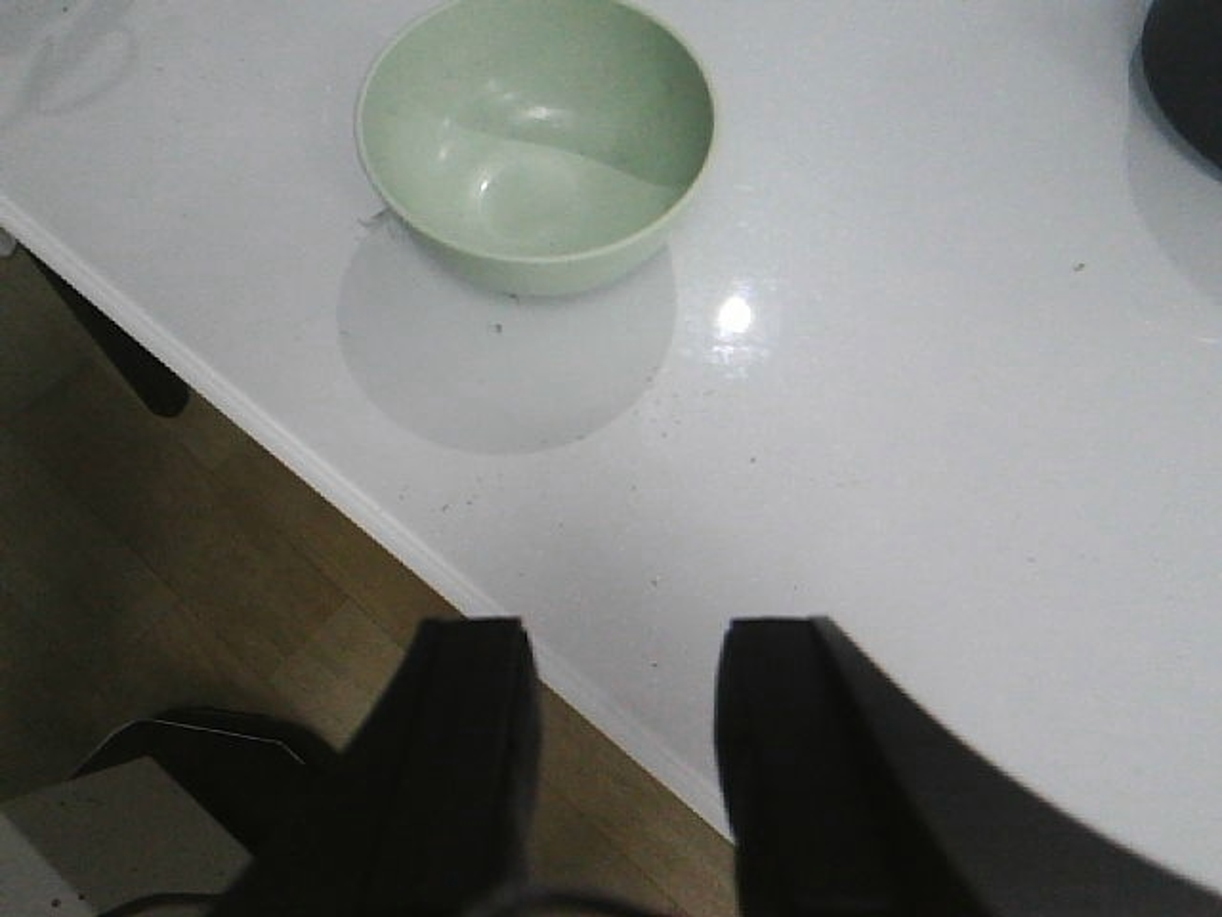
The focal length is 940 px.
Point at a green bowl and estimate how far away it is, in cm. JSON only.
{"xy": [537, 132], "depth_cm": 40.7}
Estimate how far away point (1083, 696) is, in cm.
32.3
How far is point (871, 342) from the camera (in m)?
0.380
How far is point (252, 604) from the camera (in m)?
1.135
